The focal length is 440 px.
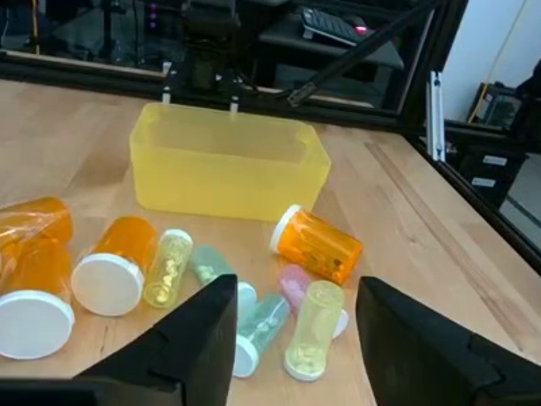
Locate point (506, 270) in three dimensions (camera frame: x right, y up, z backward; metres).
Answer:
(0.234, -0.067, -0.435)

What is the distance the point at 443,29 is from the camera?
71.3 cm

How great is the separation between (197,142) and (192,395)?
0.463m

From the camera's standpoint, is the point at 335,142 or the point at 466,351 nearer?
the point at 466,351

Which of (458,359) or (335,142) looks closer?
(458,359)

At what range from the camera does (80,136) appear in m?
0.535

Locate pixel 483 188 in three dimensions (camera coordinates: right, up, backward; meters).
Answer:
(0.403, 0.027, -0.837)

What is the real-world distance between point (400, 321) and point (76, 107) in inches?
25.34

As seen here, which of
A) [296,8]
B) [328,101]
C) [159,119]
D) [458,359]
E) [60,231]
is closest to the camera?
[458,359]

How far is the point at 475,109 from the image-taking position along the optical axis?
314.5 cm

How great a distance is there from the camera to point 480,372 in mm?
61

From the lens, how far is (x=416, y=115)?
0.789 meters

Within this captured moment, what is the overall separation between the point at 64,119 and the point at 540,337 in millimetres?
583

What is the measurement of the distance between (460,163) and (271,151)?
1.478ft

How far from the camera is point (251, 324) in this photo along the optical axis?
0.278 m

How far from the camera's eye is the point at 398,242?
1.459ft

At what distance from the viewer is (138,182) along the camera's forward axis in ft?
1.297

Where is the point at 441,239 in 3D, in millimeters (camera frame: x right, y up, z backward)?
(182, -39, -467)

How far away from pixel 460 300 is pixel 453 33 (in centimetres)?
50.8

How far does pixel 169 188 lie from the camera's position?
397 millimetres

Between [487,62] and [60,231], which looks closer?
[60,231]

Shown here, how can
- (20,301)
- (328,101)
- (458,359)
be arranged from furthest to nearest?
(328,101) → (20,301) → (458,359)

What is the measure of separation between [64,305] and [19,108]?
0.442 m
